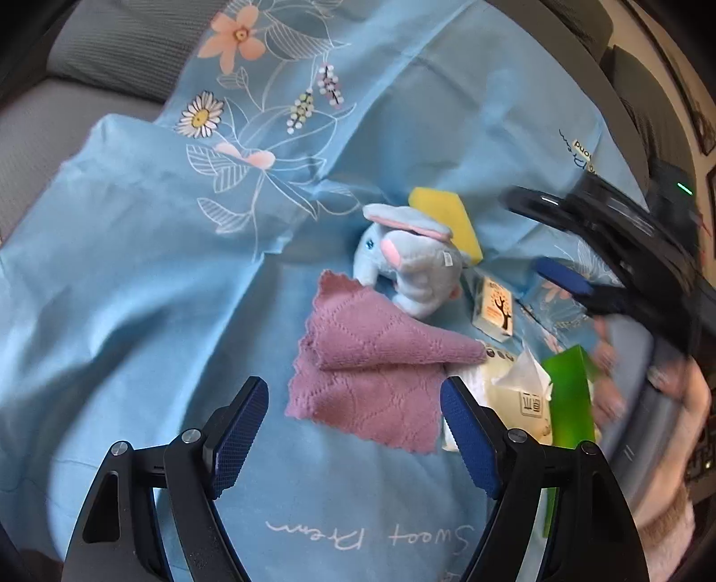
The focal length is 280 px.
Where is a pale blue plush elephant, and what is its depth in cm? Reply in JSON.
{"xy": [412, 264], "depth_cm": 19.5}
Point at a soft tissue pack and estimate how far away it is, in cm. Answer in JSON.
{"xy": [514, 394], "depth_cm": 19.4}
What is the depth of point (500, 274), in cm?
37.2
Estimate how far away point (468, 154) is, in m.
0.276
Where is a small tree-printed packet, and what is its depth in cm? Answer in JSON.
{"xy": [494, 308], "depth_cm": 30.7}
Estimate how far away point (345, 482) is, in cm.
15.5
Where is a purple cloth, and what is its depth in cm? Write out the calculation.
Pixel: (371, 371)
Endpoints: (364, 439), (404, 312)
Span in the image = √((404 − 364)² + (439 − 312)²) = 133 px
True span ≈ 9.5 cm
Distance from the camera = focal length × true span / span in the image = 280 × 9.5 / 133 = 20.0 cm
